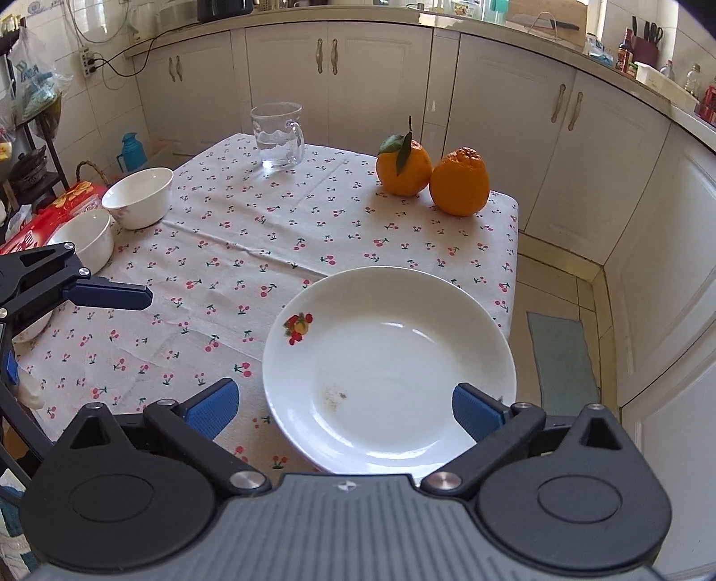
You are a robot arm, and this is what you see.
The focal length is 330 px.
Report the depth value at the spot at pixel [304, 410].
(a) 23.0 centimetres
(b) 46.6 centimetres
(a) 23.0 centimetres
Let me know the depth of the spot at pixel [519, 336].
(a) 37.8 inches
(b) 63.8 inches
(a) 37.8 inches
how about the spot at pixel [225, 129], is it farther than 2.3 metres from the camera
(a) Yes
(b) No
(b) No
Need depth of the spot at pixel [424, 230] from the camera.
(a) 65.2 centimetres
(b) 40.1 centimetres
(b) 40.1 centimetres
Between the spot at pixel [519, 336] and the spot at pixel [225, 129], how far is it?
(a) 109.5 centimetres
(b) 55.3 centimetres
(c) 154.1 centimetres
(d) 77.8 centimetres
(c) 154.1 centimetres
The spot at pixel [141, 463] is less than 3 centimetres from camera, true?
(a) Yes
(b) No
(b) No
